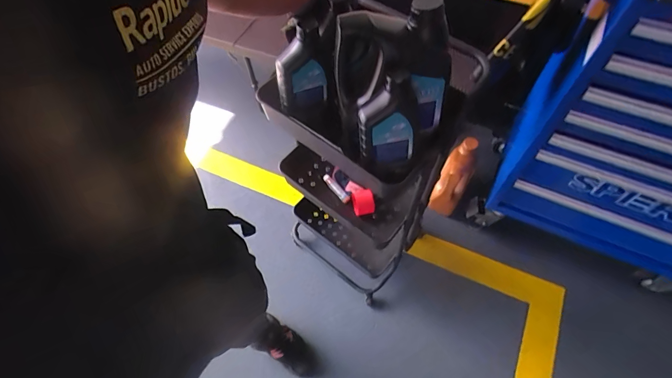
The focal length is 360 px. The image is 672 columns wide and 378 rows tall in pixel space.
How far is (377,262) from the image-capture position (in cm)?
121.9

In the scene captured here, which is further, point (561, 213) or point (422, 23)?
point (561, 213)

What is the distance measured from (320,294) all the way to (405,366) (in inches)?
14.74

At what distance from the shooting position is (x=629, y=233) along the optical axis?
1025mm

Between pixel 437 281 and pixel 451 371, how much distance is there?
29.7 centimetres

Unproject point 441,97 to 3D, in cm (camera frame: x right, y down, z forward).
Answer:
(19.9, -17.2, 67.7)

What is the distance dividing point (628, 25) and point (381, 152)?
541 mm

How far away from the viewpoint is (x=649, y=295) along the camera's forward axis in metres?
1.282

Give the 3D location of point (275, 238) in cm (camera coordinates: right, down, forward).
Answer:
(-23.4, 19.1, 138.9)

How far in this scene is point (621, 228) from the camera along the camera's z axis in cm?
102.7

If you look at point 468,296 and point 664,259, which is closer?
point 664,259

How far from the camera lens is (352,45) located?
69.0cm

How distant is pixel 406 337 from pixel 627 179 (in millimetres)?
803

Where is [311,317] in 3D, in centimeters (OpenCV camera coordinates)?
(-9.0, 46.7, 130.6)

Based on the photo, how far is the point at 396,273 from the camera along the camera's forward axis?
1308 millimetres

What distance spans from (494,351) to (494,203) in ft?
1.653

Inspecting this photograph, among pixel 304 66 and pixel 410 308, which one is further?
pixel 410 308

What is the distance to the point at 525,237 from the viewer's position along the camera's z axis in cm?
123.8

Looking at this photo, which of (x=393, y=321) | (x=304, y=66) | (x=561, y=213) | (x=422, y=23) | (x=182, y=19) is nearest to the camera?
(x=182, y=19)

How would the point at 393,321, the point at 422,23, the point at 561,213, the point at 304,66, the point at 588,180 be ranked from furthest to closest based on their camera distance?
the point at 393,321 > the point at 561,213 > the point at 588,180 > the point at 304,66 > the point at 422,23

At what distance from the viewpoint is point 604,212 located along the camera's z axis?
102.3cm

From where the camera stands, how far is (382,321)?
125.3 cm

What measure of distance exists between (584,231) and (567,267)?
194 millimetres
